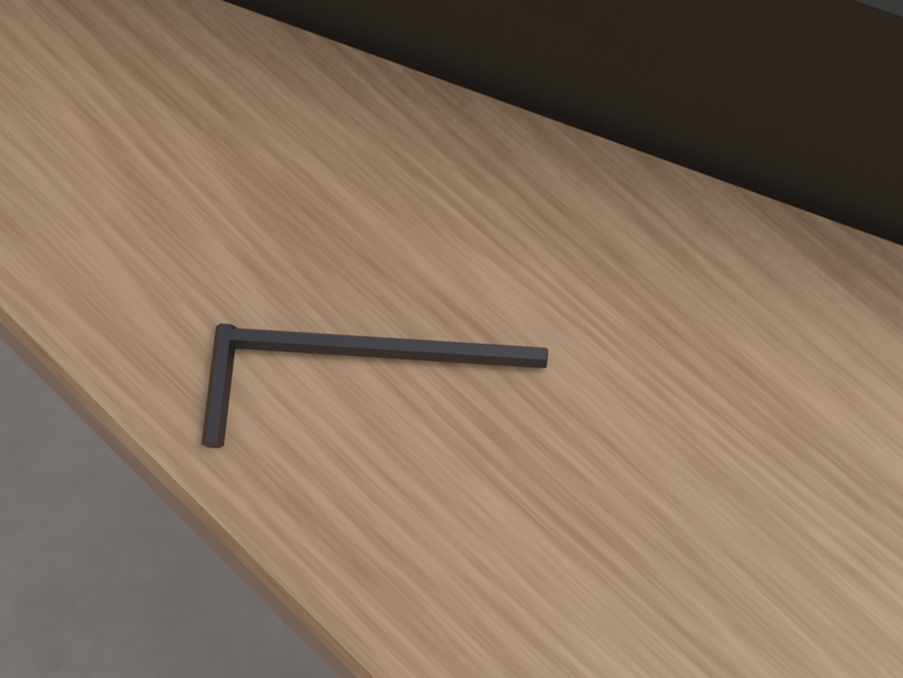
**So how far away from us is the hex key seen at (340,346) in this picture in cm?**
33 centimetres

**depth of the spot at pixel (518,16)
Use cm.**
33 centimetres

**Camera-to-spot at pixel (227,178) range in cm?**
35 centimetres

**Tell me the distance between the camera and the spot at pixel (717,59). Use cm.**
31 centimetres

